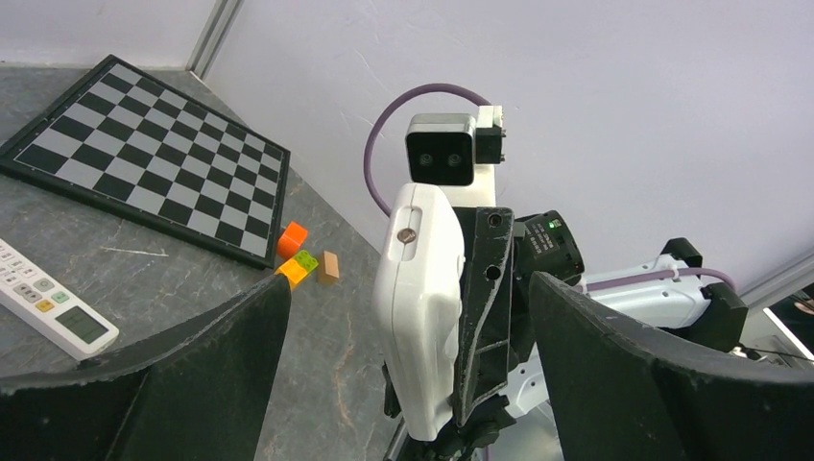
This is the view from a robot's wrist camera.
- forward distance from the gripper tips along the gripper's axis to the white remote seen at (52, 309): 10 cm
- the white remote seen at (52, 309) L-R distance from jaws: left 32 cm
